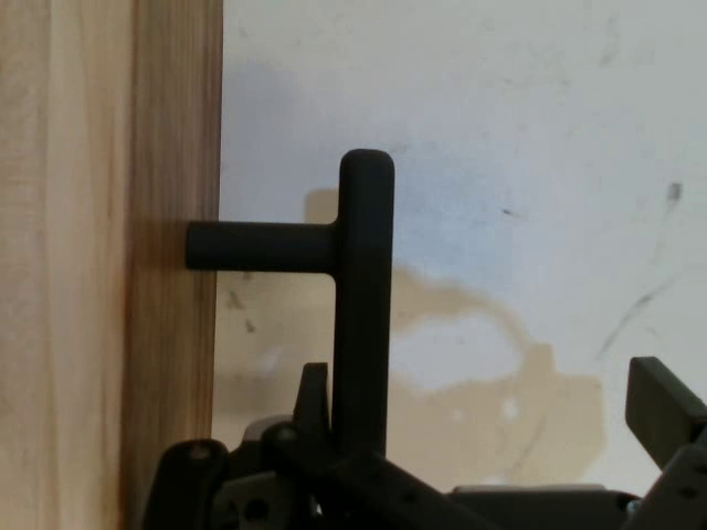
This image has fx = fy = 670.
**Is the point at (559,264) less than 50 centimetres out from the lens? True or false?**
True

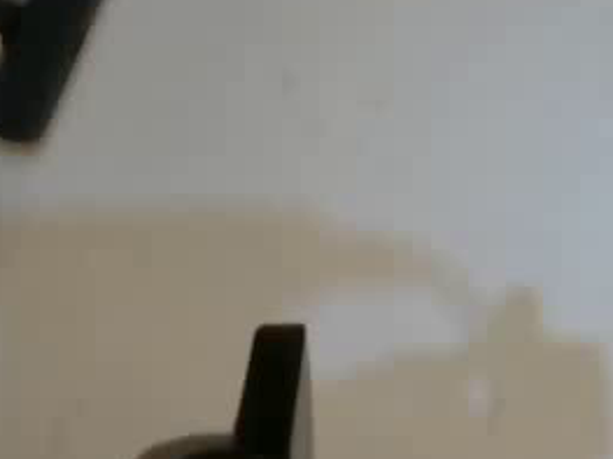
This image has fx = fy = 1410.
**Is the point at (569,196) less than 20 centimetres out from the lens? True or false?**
False

